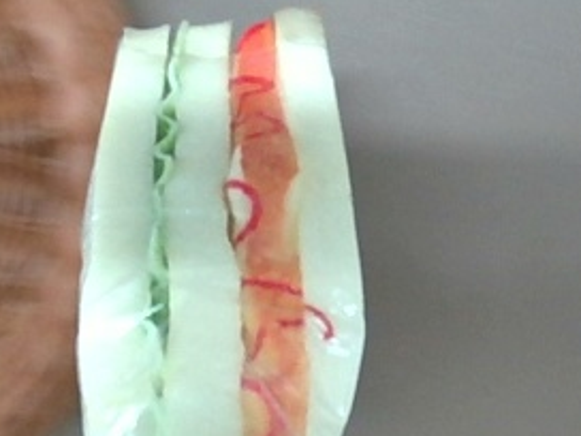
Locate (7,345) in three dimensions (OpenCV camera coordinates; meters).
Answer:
(-0.108, 0.049, 0.313)

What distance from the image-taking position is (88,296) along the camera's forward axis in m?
0.128

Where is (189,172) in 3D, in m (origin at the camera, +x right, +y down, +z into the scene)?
(-0.017, -0.008, 0.138)

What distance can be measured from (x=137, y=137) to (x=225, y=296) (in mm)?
36

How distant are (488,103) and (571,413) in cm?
13.4

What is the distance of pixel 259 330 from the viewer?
0.406 feet

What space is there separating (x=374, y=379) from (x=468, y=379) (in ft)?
0.127

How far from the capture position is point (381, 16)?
307mm

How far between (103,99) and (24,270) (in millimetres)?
90

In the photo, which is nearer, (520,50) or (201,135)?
(201,135)

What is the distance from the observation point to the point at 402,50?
31.0cm

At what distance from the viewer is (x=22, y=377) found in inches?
11.83

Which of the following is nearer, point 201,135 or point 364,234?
point 201,135

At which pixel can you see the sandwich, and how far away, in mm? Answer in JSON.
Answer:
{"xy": [223, 343], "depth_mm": 122}

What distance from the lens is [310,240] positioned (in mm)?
131

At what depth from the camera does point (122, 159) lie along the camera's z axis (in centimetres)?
14.1

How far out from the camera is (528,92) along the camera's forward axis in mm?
313

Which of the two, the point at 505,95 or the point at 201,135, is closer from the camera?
the point at 201,135
